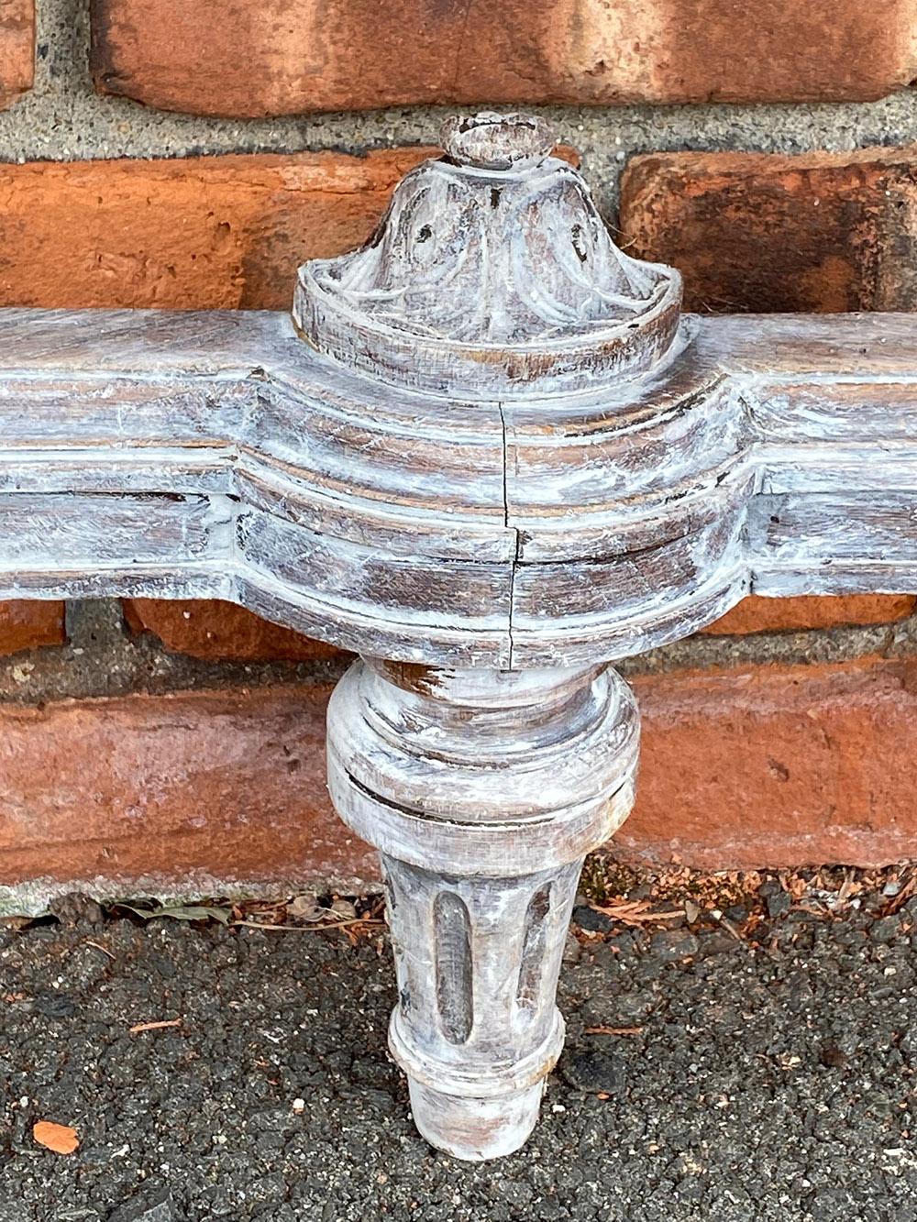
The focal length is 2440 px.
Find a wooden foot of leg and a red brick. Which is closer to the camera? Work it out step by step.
Wooden foot of leg: pixel (479, 866), depth ≈ 58.8 cm
Red brick: pixel (222, 631), depth ≈ 71.3 cm
Comparison: 58.8 < 71.3
Closer to the camera: wooden foot of leg
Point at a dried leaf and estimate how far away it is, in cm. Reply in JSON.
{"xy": [182, 912], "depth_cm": 75.2}
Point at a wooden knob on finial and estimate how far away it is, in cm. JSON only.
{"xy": [497, 140], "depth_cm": 54.9}
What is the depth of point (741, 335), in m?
0.584
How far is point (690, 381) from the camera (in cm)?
55.4
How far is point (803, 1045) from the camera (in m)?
0.704
